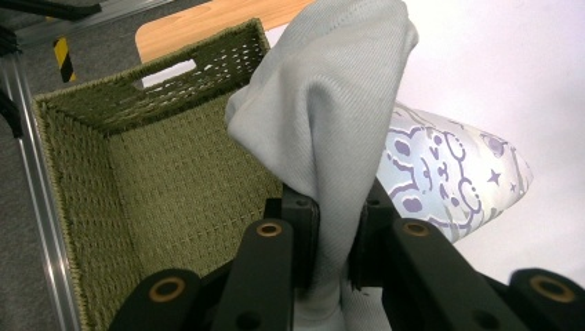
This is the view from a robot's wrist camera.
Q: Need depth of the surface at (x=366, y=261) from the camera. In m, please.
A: 0.08 m.
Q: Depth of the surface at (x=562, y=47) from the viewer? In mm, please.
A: 431 mm.
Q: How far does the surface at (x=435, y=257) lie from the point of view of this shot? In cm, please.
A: 6 cm.
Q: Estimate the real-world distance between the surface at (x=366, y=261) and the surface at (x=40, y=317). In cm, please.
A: 138 cm.
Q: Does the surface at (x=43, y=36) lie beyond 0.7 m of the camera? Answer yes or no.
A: Yes.
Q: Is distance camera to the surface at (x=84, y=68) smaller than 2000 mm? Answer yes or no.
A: Yes.
